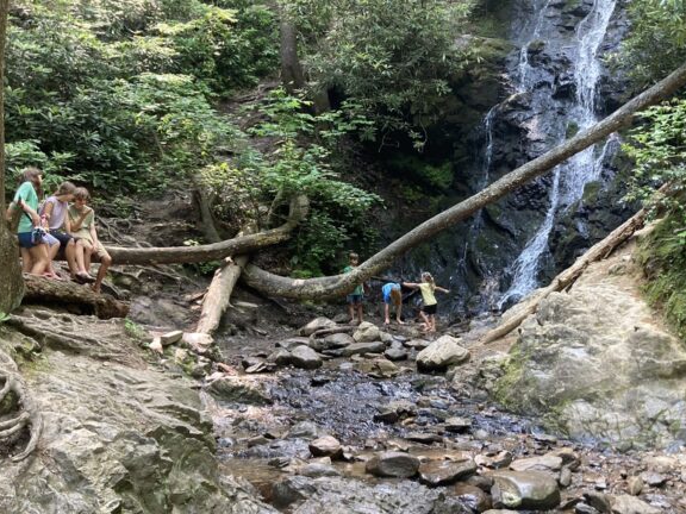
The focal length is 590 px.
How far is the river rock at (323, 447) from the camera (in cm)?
632.8
